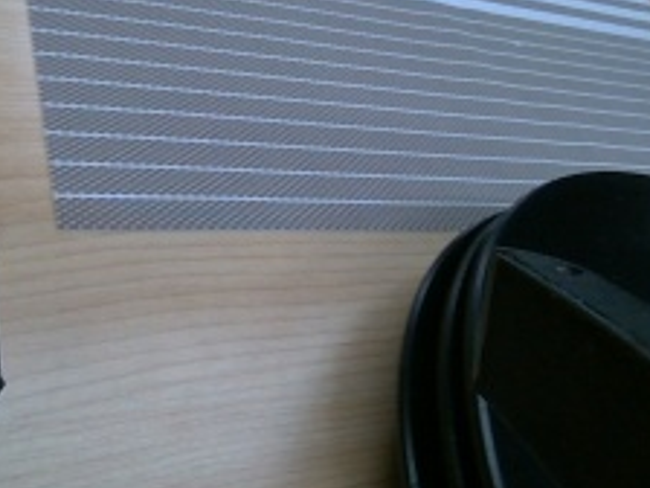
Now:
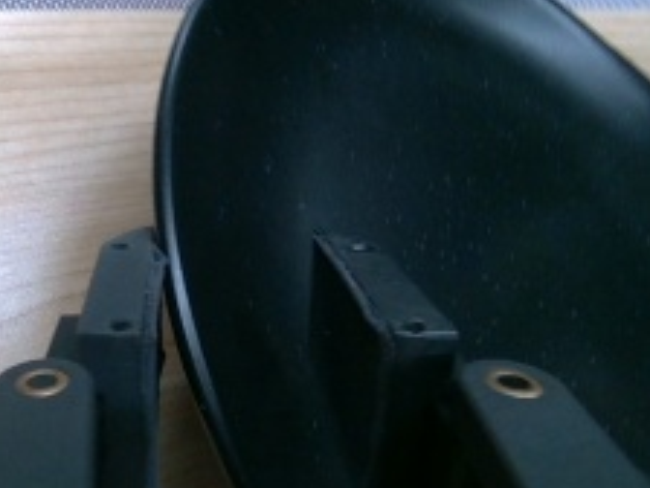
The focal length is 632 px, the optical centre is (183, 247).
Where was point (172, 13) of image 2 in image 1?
[364, 233]
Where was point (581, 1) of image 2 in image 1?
out of view
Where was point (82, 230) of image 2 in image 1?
[296, 454]
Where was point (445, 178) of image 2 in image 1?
out of view
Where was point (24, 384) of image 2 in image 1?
on the gripper
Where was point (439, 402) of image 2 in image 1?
on the gripper
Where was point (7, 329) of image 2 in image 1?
out of view
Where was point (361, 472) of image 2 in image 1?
on the gripper
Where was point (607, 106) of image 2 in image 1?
out of view
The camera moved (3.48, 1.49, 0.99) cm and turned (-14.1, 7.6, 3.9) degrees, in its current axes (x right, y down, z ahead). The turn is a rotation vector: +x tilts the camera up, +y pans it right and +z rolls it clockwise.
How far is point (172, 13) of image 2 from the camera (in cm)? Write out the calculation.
In image 1: (364, 233)
Lens distortion: small
Without the rotation = (364, 233) rotated by (14.1, -7.6, -3.9) degrees = (274, 66)
Disparity in x = 274 - 172 = 102 px
Pixels from centre = 274 - 183 = 91 px
Depth = (focal length × move right - pixels from centre × move ahead) / disparity = (632 × 3.48 - 91 × 0.99) / 102 = (2199.36 - 90.09) / 102 = 2109.27 / 102 = 20.7 cm
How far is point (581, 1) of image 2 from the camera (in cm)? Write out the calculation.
In image 1: out of view, so can't triangulate
Depth by eye ≈ 31.6 cm
